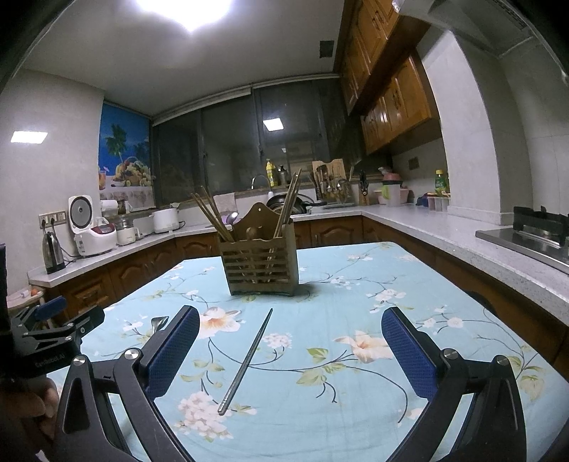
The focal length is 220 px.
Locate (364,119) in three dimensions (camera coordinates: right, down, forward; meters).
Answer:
(0.726, -1.170, 1.740)

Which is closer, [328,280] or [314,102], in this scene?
[328,280]

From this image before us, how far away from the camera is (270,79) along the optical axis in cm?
188.4

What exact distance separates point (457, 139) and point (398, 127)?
20.08 inches

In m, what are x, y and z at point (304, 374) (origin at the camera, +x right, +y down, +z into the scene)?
(0.018, 0.137, 0.198)

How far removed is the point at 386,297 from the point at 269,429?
271 millimetres

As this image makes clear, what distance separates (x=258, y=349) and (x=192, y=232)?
4.607 ft

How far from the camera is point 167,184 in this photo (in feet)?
6.952

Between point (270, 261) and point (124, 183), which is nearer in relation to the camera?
point (270, 261)

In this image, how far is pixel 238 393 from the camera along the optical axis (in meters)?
0.177

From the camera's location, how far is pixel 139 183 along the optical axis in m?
1.752

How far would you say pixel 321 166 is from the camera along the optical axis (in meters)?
1.966

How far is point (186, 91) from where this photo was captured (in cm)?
166.5

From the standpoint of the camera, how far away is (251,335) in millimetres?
284

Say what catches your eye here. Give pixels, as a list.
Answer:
- gas stove (533,231)

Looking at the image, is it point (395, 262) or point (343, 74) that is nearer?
point (395, 262)

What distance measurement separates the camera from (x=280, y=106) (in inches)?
80.73

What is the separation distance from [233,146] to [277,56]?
42.37 inches
